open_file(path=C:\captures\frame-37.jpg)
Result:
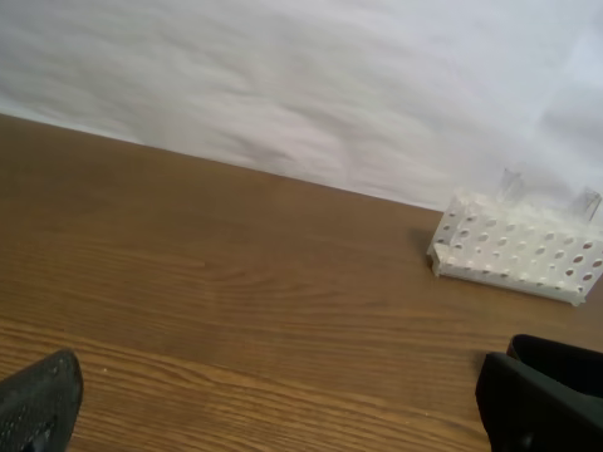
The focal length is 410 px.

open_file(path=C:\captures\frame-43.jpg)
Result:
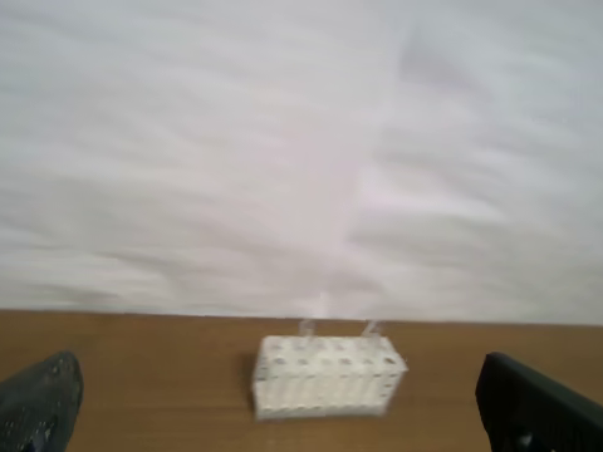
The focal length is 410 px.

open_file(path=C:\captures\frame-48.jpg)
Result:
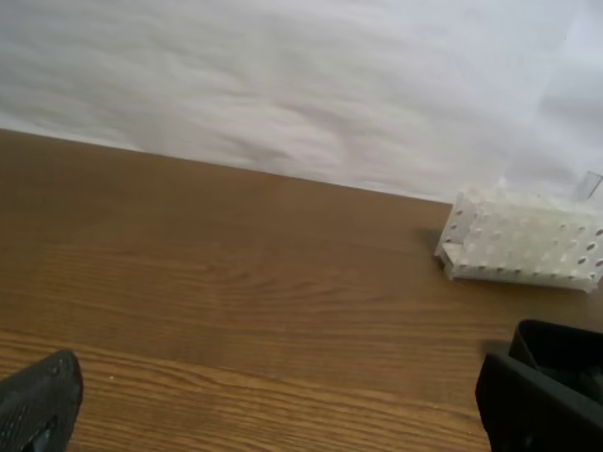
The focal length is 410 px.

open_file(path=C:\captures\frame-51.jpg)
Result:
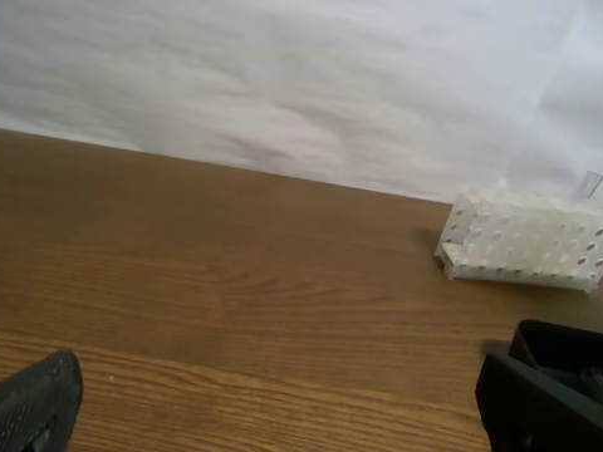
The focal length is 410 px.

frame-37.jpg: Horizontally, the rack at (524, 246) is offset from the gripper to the right.
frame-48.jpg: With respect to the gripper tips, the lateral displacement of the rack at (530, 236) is 25.6 centimetres right.
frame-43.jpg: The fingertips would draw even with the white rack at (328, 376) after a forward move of 28.9 centimetres.
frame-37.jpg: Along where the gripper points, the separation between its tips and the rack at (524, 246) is 33.2 centimetres.
